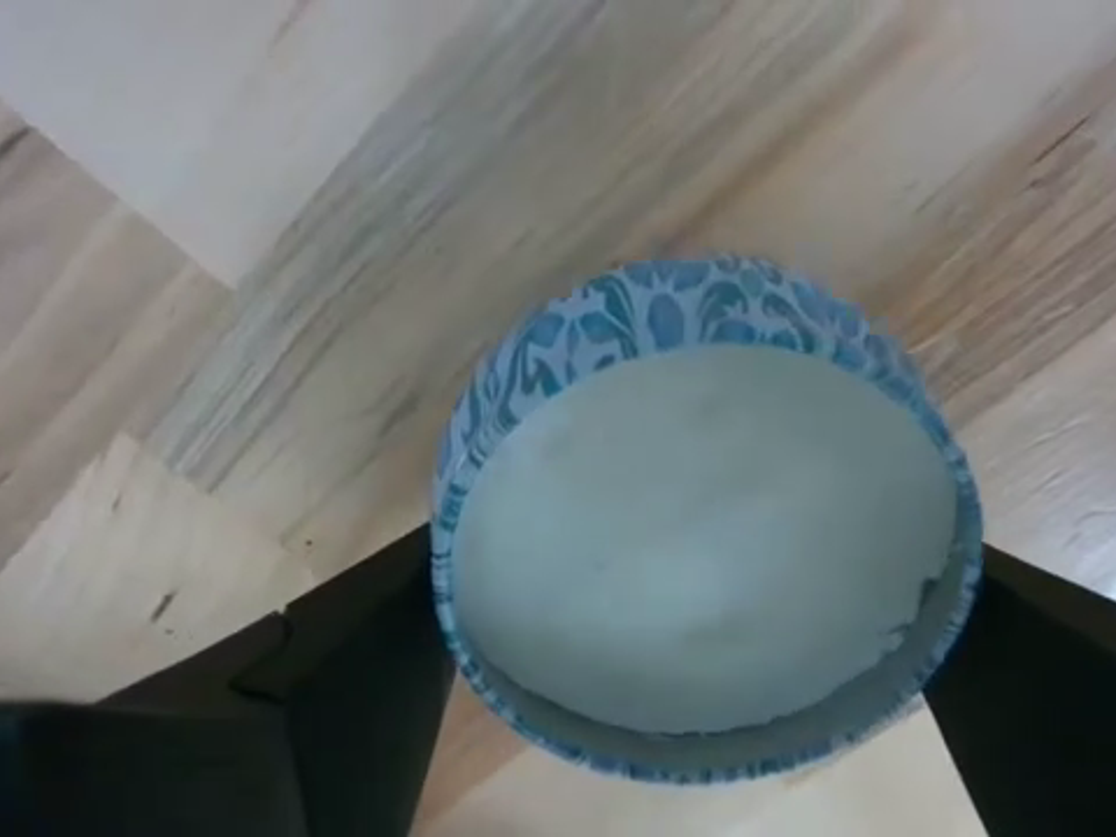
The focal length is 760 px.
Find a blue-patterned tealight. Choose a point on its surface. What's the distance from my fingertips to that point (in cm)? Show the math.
Where the fingertips would meet: at (684, 558), depth ≈ 11.0 cm
Blue-patterned tealight: at (710, 510), depth ≈ 8.4 cm
Ahead = object depth − fingertip depth = 8.4 − 11.0 = -2.6 cm
Right of the fingertips ≈ 0.1 cm
Down from the fingertips ≈ -1.0 cm
Straight-line distance = √(ahead² + right² + down²) = √((-2.6)² + 0.1² + (-1.0)²) = 2.8 cm
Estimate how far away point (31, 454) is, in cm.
11.1
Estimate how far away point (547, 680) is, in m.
0.091
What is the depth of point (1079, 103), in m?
0.093
